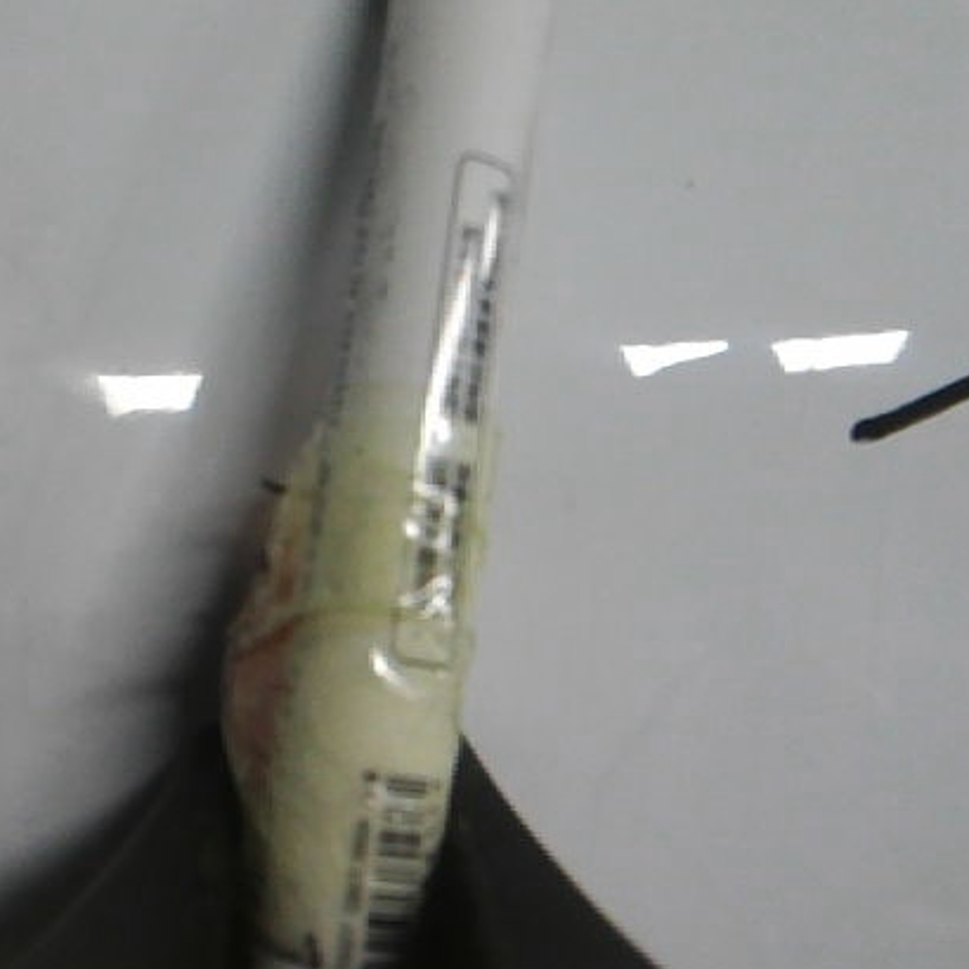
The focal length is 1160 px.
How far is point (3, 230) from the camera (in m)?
0.096
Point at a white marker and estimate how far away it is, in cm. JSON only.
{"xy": [355, 627], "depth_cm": 9.2}
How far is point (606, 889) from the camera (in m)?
0.123
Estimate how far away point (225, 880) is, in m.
0.084
